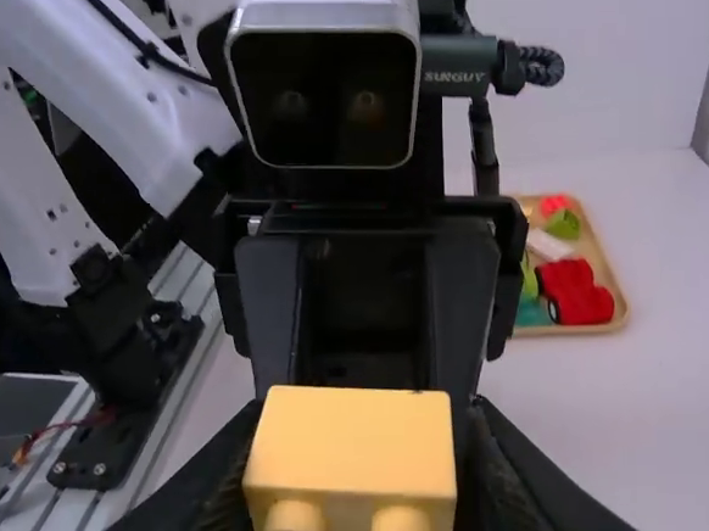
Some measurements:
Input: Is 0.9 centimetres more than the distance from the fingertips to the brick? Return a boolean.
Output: False
